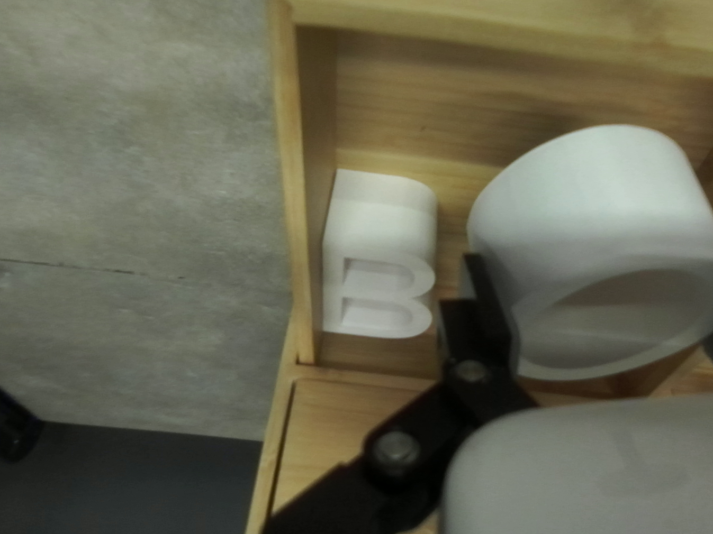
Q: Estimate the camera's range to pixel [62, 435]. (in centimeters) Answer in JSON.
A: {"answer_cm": 62.1}
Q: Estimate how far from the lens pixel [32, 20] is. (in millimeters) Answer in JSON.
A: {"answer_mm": 215}
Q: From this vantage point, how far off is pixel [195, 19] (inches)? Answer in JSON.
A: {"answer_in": 8.1}
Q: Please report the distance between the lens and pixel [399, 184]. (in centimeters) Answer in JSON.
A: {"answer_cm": 23.3}
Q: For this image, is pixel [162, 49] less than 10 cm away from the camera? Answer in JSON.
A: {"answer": false}
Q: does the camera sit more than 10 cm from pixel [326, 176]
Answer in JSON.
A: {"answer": true}
